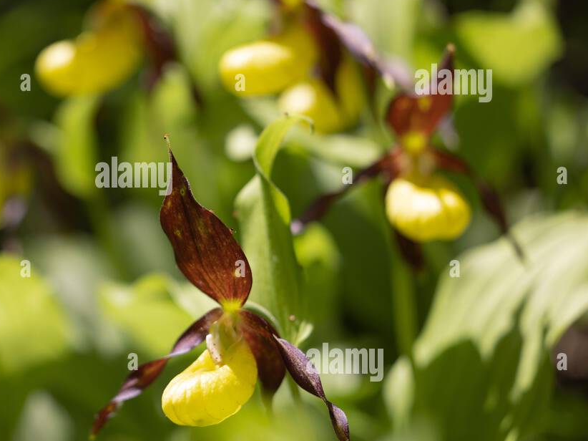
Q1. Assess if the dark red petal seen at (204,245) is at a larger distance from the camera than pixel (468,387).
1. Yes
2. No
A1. 2

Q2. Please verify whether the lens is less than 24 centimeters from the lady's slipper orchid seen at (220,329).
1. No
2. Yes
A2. 1

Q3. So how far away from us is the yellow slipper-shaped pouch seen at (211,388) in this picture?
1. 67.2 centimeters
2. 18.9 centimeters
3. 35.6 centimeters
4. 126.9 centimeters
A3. 3

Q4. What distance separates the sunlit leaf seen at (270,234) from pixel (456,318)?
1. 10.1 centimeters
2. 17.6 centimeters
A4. 1

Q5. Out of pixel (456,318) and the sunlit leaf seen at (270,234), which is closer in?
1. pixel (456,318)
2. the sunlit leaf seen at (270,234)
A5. 2

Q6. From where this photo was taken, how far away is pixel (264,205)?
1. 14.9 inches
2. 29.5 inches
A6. 1

